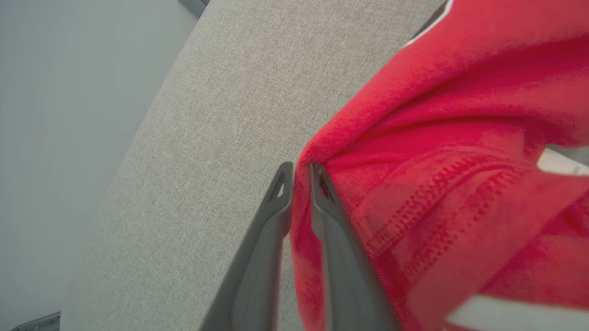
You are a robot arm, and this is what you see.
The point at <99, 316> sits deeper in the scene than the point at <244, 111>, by 3cm.
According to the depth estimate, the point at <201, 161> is 22cm from the camera.
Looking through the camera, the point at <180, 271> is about 21cm away.
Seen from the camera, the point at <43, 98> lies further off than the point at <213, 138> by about 19cm.
